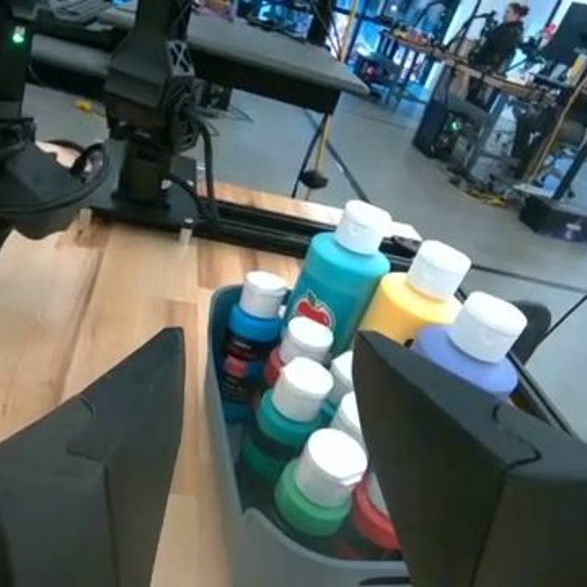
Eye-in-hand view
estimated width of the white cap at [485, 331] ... 26 mm
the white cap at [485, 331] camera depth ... 237 mm
